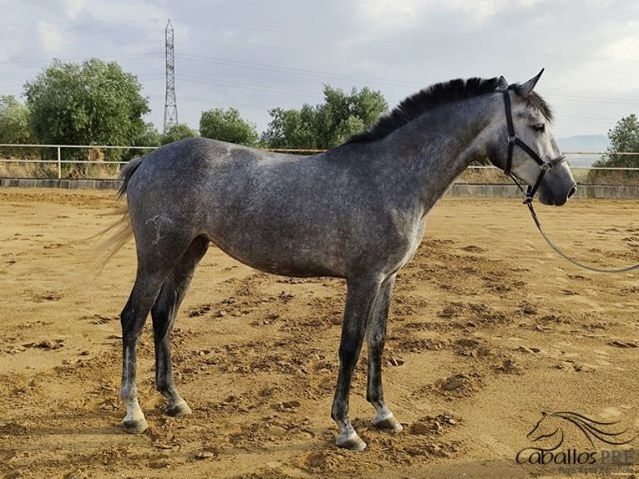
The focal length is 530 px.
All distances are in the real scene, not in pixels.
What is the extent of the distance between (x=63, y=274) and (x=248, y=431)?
18.1 ft

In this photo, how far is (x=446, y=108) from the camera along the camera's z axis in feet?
11.9

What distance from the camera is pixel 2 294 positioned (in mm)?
6809

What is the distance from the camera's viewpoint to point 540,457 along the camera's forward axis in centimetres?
334

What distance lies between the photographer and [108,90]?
2583 cm

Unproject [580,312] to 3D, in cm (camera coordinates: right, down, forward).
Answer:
(315, 88, 638)

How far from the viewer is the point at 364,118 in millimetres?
30500

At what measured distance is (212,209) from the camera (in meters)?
3.64

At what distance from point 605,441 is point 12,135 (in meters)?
45.8

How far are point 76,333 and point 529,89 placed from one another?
15.8 feet

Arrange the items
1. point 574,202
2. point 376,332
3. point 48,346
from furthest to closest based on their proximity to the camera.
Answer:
point 574,202 > point 48,346 > point 376,332

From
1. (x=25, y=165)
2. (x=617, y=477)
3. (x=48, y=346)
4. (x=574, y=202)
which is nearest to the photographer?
(x=617, y=477)

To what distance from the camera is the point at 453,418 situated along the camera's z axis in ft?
12.5

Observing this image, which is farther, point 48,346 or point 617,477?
point 48,346

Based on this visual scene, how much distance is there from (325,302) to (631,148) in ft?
74.0

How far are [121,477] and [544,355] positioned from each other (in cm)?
386

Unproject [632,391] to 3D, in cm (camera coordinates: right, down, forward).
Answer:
(252, 122, 425)

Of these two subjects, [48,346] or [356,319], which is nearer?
[356,319]

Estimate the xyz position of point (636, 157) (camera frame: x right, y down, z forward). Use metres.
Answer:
(13.76, -3.56, 22.91)

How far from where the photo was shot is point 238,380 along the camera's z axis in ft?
14.5

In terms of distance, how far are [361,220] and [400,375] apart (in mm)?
1836

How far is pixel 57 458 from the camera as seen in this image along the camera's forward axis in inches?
127
